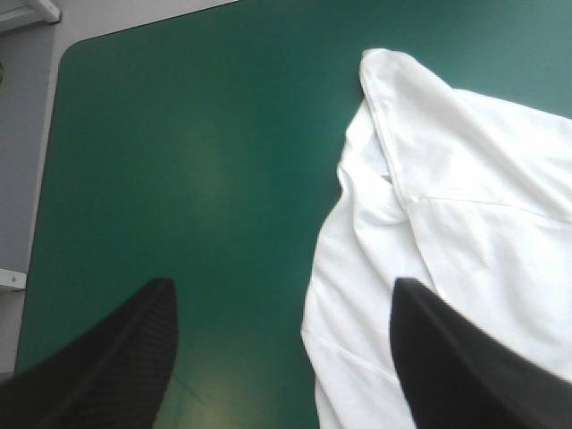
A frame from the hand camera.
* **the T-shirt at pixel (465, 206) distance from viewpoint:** 38.1 cm
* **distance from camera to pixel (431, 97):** 41.9 cm
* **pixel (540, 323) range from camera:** 35.1 cm
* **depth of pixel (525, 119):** 40.3 cm
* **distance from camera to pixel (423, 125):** 41.9 cm
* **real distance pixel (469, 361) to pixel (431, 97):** 37.7 cm
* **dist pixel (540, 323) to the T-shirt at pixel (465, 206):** 10.6 cm
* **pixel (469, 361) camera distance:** 7.7 cm
